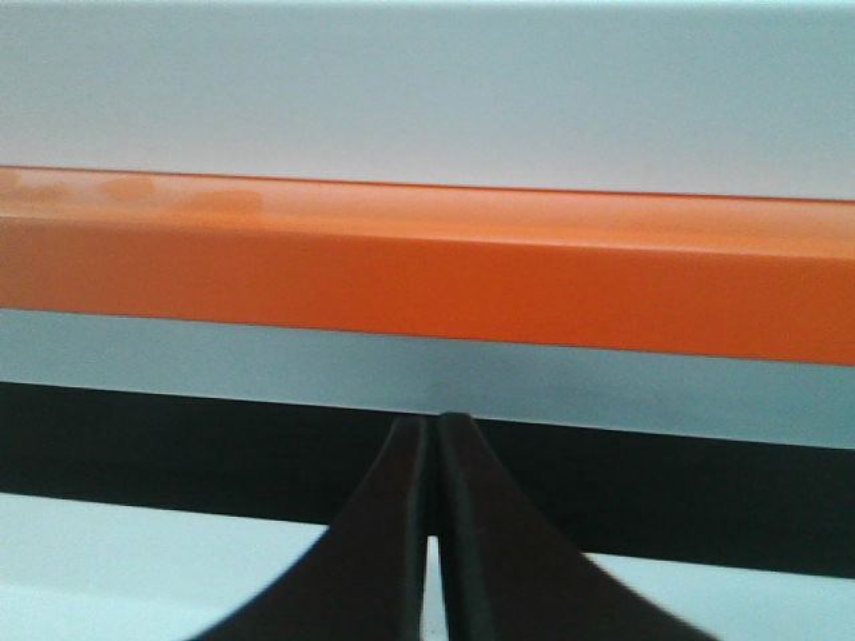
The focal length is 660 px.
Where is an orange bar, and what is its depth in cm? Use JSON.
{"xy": [677, 274], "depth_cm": 11.8}
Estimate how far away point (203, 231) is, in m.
0.126
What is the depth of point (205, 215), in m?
0.129
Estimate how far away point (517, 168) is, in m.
0.134
